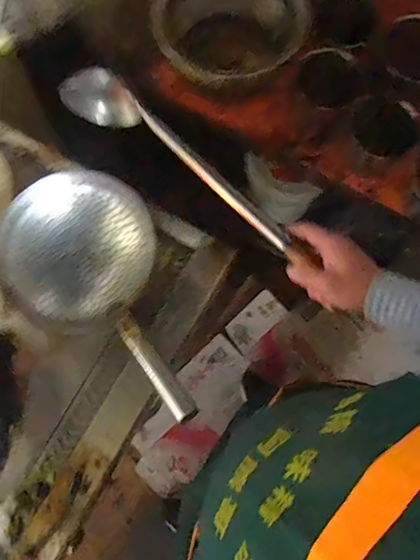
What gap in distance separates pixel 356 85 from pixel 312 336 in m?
0.88

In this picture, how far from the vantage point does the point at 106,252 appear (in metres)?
0.90

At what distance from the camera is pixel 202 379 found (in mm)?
1542

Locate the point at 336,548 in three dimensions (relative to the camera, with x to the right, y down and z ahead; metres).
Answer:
(0.077, 0.163, 0.272)

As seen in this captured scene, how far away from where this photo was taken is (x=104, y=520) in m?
1.40

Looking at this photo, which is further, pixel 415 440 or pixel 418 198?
pixel 418 198

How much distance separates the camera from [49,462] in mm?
804

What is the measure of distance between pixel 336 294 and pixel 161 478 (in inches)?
45.05

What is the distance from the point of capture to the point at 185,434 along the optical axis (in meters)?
1.52

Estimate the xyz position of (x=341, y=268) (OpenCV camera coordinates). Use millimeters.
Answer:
(160, -14, 562)

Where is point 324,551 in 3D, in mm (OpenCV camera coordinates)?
(71, 168, 278)

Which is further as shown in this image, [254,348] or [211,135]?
[254,348]

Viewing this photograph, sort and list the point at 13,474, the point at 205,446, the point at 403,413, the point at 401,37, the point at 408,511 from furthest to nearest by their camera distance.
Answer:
the point at 205,446 > the point at 401,37 > the point at 13,474 > the point at 403,413 > the point at 408,511

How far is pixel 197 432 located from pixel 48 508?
31.79 inches

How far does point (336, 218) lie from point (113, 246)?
700 mm

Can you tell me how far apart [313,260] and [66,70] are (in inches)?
43.39

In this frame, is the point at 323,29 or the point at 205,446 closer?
the point at 323,29

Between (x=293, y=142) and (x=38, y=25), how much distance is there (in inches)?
30.87

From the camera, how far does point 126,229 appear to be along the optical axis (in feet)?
2.92

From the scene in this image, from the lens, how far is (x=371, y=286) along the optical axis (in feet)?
1.75

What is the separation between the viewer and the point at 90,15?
120.9 cm

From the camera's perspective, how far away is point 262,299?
5.231 ft

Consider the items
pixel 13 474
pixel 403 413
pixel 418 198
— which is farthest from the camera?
pixel 418 198
